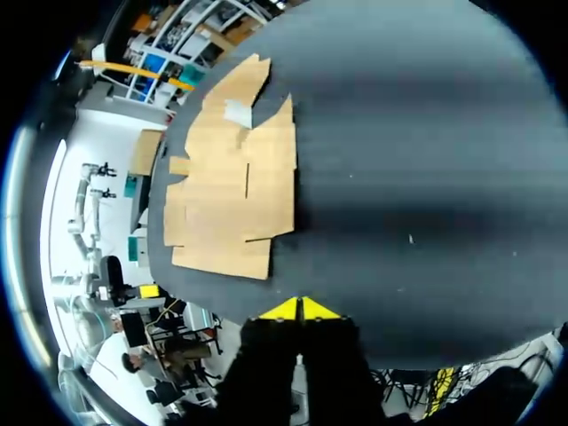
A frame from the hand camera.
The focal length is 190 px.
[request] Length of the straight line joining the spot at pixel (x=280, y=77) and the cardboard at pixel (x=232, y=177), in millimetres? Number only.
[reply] 157
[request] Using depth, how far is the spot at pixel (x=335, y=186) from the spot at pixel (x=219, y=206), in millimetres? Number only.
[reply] 161
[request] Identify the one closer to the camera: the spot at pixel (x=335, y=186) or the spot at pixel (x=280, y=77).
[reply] spot at pixel (x=335, y=186)
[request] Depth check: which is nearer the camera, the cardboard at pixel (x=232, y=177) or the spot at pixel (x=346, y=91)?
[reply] spot at pixel (x=346, y=91)
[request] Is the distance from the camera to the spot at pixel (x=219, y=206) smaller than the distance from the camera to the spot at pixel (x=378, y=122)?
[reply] No
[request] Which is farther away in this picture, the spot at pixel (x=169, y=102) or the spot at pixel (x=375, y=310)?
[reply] spot at pixel (x=169, y=102)
